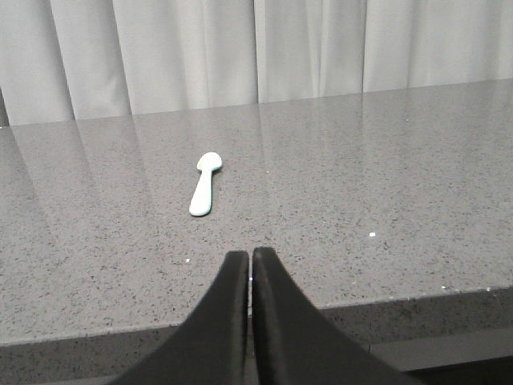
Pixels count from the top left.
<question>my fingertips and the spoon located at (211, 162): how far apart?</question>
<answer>~0.402 m</answer>
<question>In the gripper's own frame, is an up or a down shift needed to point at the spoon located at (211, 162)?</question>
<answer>down</answer>
